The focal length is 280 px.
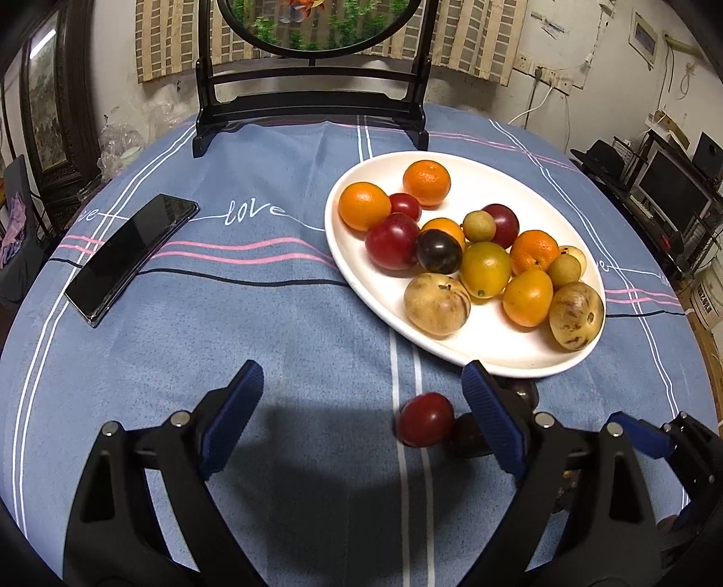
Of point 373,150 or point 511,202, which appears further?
point 373,150

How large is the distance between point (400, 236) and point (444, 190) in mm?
100

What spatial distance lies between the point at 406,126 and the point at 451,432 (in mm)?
450

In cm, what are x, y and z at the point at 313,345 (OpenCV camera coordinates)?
(-2.8, 3.5, 16.2)

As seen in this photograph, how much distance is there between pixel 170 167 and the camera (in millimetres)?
283

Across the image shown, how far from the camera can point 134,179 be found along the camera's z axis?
0.251 meters

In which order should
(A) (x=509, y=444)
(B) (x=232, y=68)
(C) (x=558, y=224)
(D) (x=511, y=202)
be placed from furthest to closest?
1. (B) (x=232, y=68)
2. (D) (x=511, y=202)
3. (C) (x=558, y=224)
4. (A) (x=509, y=444)

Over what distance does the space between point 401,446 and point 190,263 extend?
7.69 inches

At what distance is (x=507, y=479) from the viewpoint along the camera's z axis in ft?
0.378

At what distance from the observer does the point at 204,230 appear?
8.42 inches

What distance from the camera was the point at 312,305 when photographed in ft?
0.574

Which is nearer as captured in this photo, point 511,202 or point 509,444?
point 509,444

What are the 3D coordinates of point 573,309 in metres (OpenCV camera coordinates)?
(0.130, 0.014, 0.134)

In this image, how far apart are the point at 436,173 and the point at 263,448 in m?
0.248

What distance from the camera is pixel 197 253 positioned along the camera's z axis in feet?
0.643

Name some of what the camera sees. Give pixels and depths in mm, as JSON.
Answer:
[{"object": "red plum", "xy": [426, 419], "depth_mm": 120}, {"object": "black phone", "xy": [131, 253], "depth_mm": 182}, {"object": "white plate", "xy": [497, 352], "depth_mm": 164}, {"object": "blue tablecloth", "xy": [253, 212], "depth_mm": 214}, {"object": "dark wooden stand", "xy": [312, 109], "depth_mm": 369}, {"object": "blue cloth", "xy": [280, 343], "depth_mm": 159}]

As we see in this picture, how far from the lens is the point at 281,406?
0.444ft

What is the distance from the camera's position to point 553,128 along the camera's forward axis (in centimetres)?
89.8
